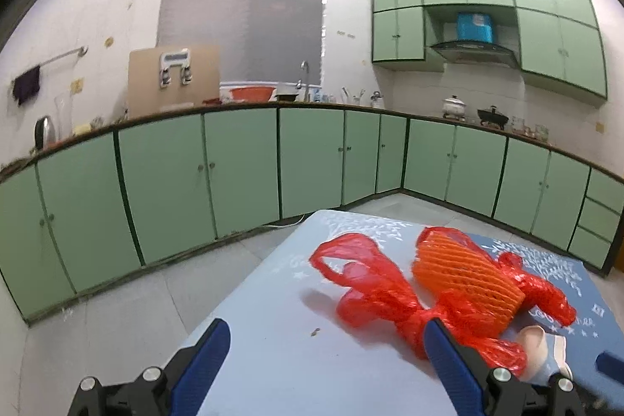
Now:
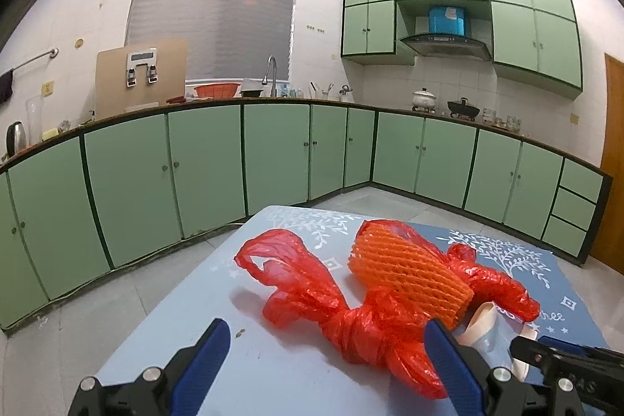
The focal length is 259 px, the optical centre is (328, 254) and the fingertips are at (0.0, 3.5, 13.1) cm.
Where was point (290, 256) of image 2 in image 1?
[370, 259]
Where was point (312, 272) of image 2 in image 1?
[390, 274]
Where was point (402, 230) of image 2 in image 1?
[458, 237]
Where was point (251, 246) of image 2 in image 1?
[328, 248]
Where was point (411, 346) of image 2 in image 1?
[482, 341]
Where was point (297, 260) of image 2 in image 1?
[375, 263]
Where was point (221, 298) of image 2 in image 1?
[288, 298]
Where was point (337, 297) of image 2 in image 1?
[414, 298]
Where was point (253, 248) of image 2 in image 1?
[331, 250]
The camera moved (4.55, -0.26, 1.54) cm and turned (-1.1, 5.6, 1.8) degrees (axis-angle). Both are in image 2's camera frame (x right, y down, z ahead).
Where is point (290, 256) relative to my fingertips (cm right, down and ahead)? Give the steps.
Match in image 1: (370, 259)
Lens distortion: small
With the camera's turn undone = (370, 259) rotated by (1.1, -5.6, -1.8) degrees = (344, 253)
Shift in x = 344 - 290 = 54 px
Pixels from centre = 344 - 328 = 16 px
Depth = (focal length * move right - pixels from centre * move ahead) / shift = (259 * 4.55 - 16 * 1.54) / 54 = (1178.45 - 24.64) / 54 = 1153.81 / 54 = 21.4 cm
Right of the camera = (x - centre x) * depth / focal length = (290 - 328) * 21.4 / 259 = -3.1 cm
Down from the camera = (y - centre y) * depth / focal length = (256 - 254) * 21.4 / 259 = 0.2 cm
From the fingertips = (right, down, depth) - fingertips = (-3.1, 0.2, 21.4) - (0.0, 3.5, 13.1) = (-3.1, -3.3, 8.3) cm
Is that point where the fingertips would close? no
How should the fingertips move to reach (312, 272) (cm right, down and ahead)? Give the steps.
Match in image 1: (390, 274)
Lens distortion: small
With the camera's turn undone = (390, 274) rotated by (1.1, -5.6, -1.8) degrees = (364, 267)
Shift in x = 364 - 312 = 52 px
Pixels from centre = 364 - 328 = 36 px
Depth = (focal length * move right - pixels from centre * move ahead) / shift = (259 * 4.55 - 36 * 1.54) / 52 = (1178.45 - 55.44) / 52 = 1123.01 / 52 = 21.6 cm
Right of the camera = (x - centre x) * depth / focal length = (312 - 328) * 21.6 / 259 = -1.3 cm
Down from the camera = (y - centre y) * depth / focal length = (272 - 254) * 21.6 / 259 = 1.5 cm
From the fingertips = (right, down, depth) - fingertips = (-1.3, 1.5, 21.6) - (0.0, 3.5, 13.1) = (-1.3, -2.0, 8.5) cm
Is that point where the fingertips would close? no
